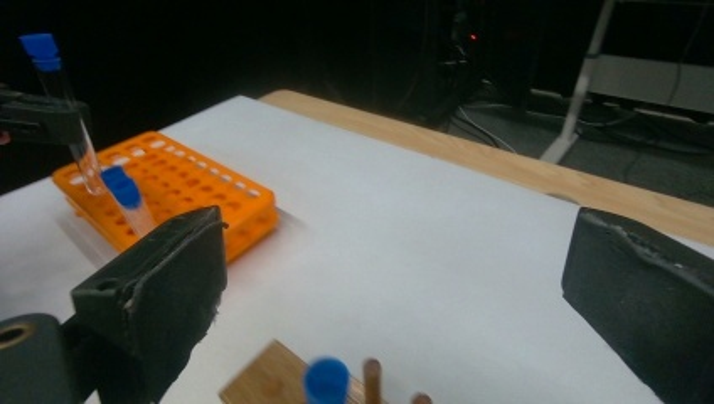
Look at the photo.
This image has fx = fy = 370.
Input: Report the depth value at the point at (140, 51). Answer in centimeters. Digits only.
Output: 105.5
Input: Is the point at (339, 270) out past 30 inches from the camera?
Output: No.
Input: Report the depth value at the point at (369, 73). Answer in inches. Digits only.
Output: 62.2
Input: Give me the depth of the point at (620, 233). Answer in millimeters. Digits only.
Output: 73
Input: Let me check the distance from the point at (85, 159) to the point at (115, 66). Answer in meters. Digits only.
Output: 0.949
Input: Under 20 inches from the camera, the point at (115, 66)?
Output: No.
